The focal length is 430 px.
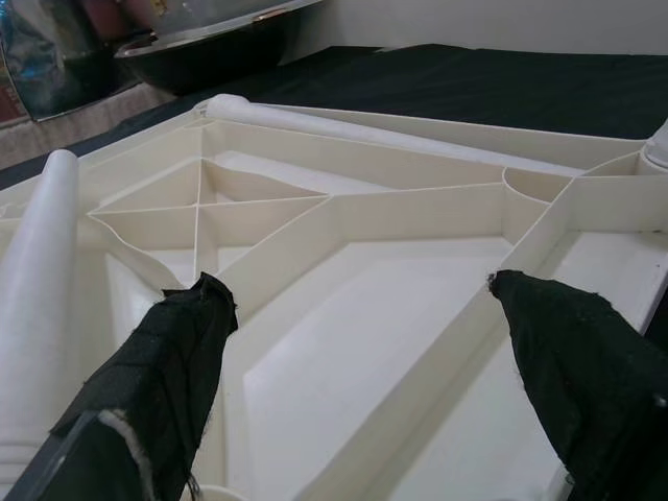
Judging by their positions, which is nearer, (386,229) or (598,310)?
(598,310)

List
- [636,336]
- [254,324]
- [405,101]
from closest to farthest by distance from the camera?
1. [636,336]
2. [254,324]
3. [405,101]

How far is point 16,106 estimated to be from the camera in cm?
87.4

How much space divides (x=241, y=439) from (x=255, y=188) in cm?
21.5

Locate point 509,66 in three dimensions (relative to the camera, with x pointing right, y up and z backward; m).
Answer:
(0.210, 0.227, -0.520)

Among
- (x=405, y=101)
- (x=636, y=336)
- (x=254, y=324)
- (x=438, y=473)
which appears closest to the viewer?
(x=636, y=336)

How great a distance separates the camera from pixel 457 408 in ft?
0.476

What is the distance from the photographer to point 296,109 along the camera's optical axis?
39.9 centimetres

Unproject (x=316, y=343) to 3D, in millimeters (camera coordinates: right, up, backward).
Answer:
(-10, -41, -192)

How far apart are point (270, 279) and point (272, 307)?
0.048ft

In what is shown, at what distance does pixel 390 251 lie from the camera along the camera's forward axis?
9.11 inches

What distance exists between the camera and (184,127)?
17.65 inches

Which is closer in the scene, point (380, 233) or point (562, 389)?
point (562, 389)

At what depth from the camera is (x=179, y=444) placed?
7.2 cm

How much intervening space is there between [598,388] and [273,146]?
349 millimetres

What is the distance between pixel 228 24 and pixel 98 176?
441 mm

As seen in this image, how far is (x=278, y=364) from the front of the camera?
0.611ft

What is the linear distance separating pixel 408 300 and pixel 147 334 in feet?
0.482

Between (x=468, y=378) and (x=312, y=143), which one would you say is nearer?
(x=468, y=378)

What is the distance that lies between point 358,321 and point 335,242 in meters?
0.062

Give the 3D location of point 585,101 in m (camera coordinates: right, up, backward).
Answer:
(0.226, 0.138, -0.390)

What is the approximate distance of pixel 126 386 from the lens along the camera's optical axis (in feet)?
0.203

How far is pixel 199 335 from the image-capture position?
0.269ft
